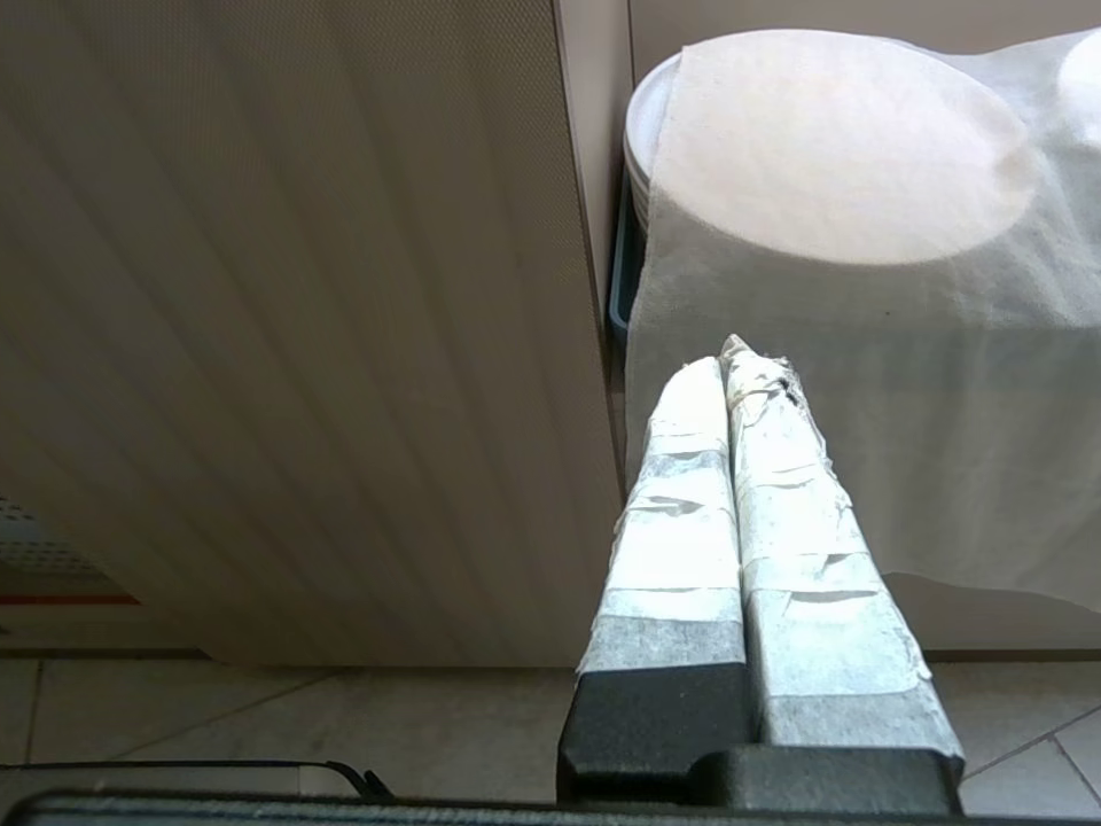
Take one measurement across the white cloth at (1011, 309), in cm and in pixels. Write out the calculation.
Actual size ≈ 38.7 cm
Edge pixels: (1011, 48), (1011, 589)
Size in pixels = 589 − 48 = 541 px
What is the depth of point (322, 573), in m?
0.550
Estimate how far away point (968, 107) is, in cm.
45.4
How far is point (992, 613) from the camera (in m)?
0.612
